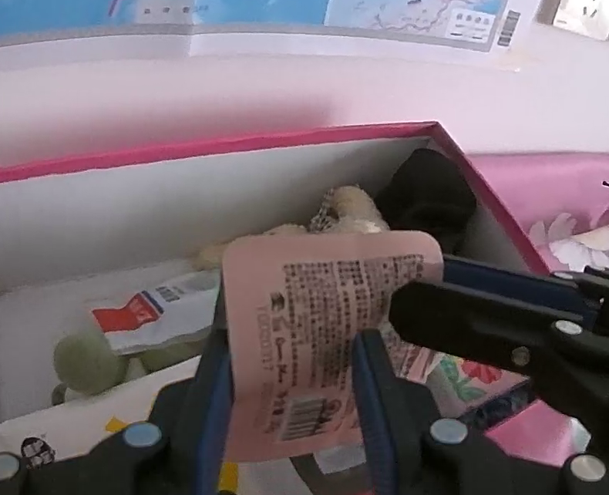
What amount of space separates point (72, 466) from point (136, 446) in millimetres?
13

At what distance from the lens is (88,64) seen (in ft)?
0.697

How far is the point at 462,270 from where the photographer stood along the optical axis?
0.143m

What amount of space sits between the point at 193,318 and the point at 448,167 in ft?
0.535

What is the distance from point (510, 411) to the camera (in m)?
0.192

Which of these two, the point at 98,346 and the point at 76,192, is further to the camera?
the point at 76,192

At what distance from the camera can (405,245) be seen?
137mm

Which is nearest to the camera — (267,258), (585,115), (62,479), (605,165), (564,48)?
(62,479)

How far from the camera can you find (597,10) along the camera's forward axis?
29.1cm

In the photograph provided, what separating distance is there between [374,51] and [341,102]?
40 mm

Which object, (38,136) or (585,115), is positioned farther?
(585,115)

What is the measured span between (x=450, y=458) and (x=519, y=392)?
153mm

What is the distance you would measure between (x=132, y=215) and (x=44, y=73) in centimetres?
9.0

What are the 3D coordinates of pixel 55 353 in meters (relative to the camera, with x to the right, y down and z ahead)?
(-0.097, 0.043, 0.165)

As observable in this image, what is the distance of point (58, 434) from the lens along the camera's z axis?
0.163 meters

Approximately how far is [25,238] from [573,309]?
248mm

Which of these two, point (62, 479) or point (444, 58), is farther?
point (444, 58)

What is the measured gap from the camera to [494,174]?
0.372 m

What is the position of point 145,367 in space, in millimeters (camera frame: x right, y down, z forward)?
(-63, 48, 177)

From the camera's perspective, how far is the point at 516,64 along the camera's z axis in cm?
31.5

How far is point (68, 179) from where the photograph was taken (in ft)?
0.669

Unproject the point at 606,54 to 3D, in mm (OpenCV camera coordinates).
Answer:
(275, -170, 339)

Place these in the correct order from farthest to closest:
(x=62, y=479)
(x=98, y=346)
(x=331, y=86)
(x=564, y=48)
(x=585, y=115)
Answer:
(x=585, y=115), (x=564, y=48), (x=331, y=86), (x=98, y=346), (x=62, y=479)
